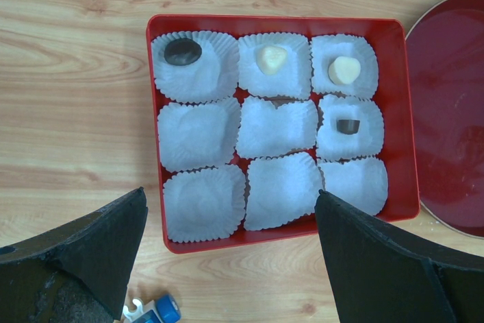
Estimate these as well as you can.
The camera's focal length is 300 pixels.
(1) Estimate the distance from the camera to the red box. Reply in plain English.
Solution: Along the camera's viewing axis, the red box is 30.5 cm out.
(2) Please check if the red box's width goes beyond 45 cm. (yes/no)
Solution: No.
